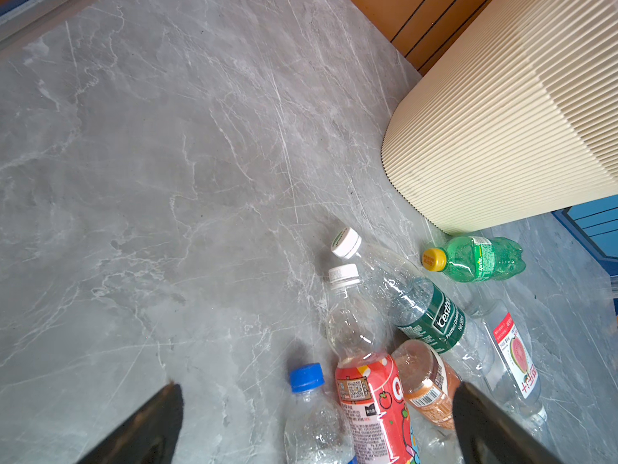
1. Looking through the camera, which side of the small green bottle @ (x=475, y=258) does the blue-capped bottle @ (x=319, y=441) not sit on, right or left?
right
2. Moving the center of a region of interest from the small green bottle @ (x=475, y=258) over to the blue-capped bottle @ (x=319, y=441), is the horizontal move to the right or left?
left
